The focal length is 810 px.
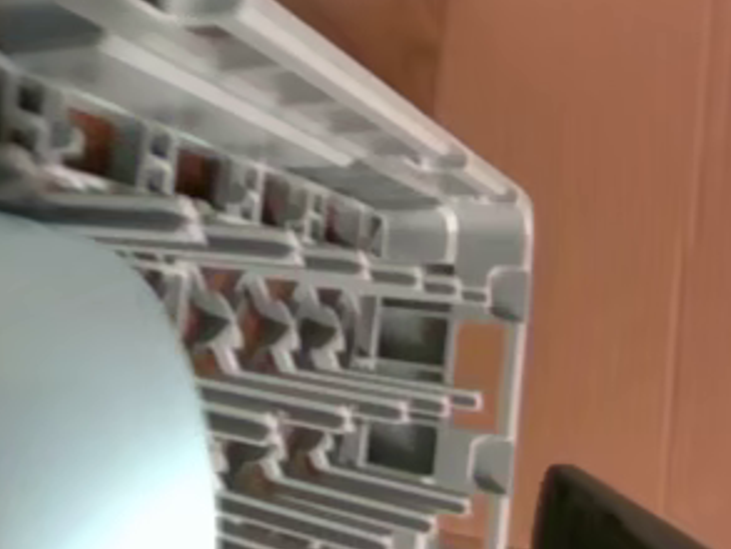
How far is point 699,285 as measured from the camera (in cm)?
54.5

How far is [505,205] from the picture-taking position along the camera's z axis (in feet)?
1.511

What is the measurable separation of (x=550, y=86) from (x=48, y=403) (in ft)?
1.763

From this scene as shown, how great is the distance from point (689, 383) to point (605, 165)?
14.7cm

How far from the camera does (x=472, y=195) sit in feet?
1.427

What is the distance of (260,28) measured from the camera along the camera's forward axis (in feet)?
0.661

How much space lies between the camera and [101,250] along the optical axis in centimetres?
14.5

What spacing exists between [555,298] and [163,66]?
40.4 cm

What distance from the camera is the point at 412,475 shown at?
487 millimetres

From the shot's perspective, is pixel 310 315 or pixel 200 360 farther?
pixel 310 315

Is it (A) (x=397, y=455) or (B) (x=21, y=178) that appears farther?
(A) (x=397, y=455)

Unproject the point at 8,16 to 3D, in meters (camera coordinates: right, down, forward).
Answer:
(-0.092, -0.067, 0.195)

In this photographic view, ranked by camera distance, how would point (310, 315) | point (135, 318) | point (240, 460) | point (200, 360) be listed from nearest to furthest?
point (135, 318) < point (200, 360) < point (240, 460) < point (310, 315)

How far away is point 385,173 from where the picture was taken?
378 millimetres

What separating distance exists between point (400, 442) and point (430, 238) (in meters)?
0.122

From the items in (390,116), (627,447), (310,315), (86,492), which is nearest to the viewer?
(86,492)

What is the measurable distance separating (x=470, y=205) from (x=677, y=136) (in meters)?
0.179

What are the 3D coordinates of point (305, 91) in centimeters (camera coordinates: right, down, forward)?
(-2.0, -5.9, 25.9)

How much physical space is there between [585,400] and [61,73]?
43.1 cm

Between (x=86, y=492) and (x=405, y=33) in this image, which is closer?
(x=86, y=492)

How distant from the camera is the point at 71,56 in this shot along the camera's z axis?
21.4cm

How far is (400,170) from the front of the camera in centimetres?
37.1

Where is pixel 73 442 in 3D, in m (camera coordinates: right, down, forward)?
(-0.042, 0.024, 0.112)
